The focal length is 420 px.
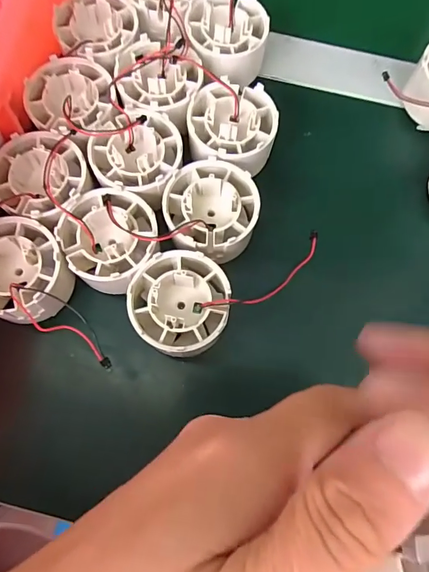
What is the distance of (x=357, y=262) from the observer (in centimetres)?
30.7

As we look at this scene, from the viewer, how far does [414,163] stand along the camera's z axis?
0.958ft

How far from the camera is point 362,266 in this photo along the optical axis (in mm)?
306

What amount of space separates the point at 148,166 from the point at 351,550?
203 mm

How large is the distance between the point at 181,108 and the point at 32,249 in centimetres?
11.7

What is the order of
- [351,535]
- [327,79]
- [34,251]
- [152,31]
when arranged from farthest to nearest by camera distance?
[327,79] → [152,31] → [34,251] → [351,535]

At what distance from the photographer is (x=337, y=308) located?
0.302 m

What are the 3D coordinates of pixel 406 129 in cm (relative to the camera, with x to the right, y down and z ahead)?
(13.3, -10.8, 28.7)

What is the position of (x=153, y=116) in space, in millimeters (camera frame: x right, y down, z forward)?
(-35, -98, 241)

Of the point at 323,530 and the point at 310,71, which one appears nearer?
the point at 323,530

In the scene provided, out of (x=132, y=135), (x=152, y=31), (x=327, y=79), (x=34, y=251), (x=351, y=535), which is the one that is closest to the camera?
(x=351, y=535)

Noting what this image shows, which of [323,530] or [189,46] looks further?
[189,46]

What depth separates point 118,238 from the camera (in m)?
0.233

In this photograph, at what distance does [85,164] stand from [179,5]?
0.122m

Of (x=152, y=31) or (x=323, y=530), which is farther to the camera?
(x=152, y=31)

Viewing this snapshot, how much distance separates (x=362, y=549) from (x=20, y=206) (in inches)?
8.48

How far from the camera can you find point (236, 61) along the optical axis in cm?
25.7

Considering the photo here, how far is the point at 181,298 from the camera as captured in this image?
222 mm

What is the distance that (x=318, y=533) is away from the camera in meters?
0.076

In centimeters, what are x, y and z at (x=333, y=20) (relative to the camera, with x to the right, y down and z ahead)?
(20.1, -44.8, 70.4)

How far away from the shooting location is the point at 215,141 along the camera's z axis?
23.8cm

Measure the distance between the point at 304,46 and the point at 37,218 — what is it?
0.228m

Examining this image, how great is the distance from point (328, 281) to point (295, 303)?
0.031 meters
